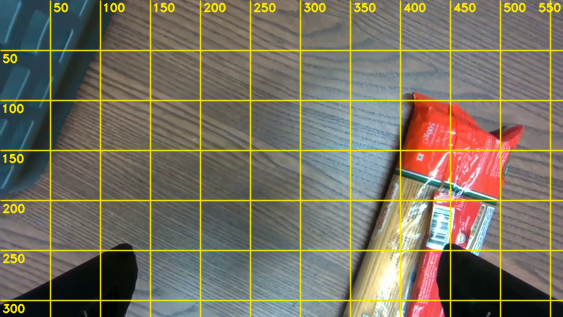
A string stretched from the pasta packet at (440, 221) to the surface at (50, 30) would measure 0.298 m.
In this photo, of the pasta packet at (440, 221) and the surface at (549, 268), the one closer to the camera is the pasta packet at (440, 221).
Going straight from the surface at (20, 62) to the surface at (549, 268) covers 0.436 m.
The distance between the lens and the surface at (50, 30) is 0.183 m.
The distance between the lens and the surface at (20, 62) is 0.172 m.
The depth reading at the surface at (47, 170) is 0.255 m.
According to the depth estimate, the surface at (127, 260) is 0.090 m from the camera.
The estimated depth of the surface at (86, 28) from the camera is 0.219 m.
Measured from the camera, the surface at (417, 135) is 0.226 m away.
